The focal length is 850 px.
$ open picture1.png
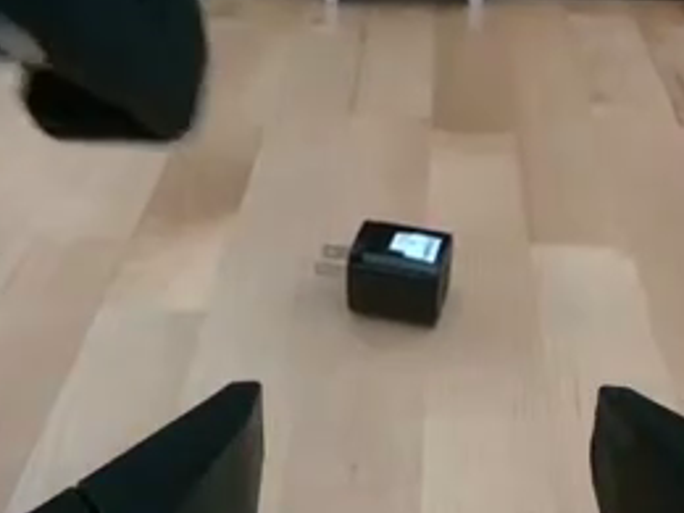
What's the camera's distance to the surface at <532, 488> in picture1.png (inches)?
11.6 inches
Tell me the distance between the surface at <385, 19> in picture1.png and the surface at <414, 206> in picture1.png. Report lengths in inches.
9.2 inches
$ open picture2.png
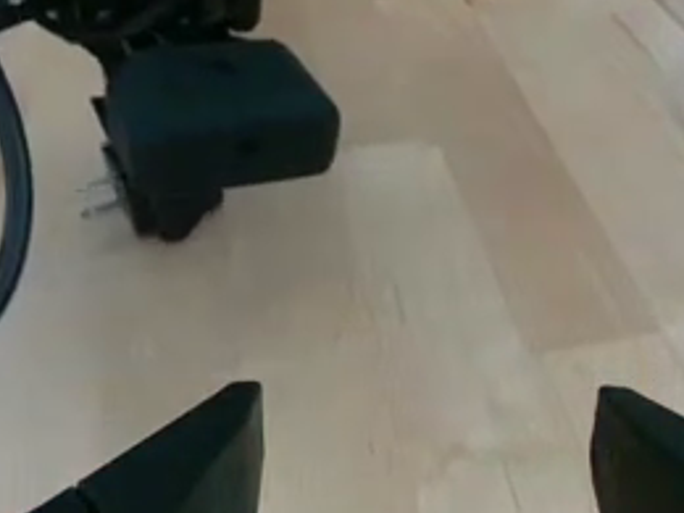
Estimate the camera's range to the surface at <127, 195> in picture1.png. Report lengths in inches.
17.3 inches
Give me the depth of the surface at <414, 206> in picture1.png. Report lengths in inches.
16.9 inches
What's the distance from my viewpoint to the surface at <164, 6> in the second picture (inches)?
10.3 inches
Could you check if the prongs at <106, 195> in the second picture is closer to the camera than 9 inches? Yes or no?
no
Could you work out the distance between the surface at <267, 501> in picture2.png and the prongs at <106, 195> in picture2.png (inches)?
6.8 inches
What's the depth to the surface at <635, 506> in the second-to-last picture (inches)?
3.6 inches
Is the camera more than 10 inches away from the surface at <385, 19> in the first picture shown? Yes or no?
yes
